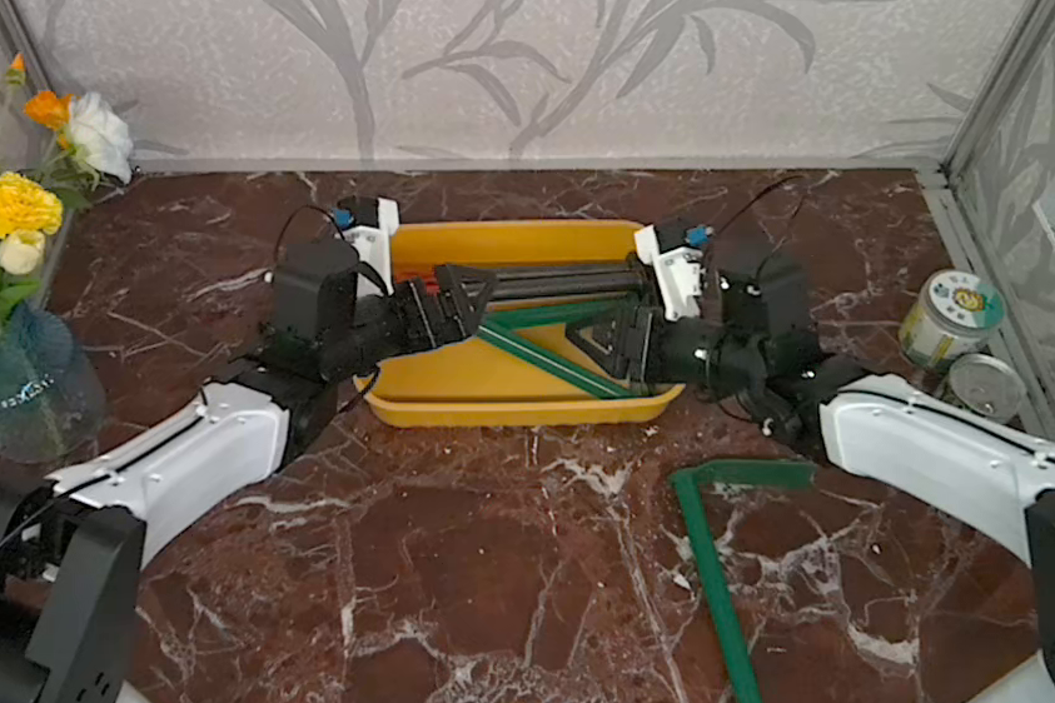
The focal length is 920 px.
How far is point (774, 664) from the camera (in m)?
0.835
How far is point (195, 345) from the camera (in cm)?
106.2
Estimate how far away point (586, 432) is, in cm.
98.9
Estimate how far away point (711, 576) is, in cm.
86.5
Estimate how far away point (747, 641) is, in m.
0.846
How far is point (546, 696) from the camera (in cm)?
81.7
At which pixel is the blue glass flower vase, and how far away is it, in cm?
(20, 383), 88.1 cm
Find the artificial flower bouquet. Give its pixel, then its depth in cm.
(15, 202), 77.2 cm
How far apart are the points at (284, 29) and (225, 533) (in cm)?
58.3
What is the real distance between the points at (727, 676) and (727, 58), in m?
0.709
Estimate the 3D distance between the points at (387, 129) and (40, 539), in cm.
81.6
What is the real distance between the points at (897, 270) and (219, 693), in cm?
88.3
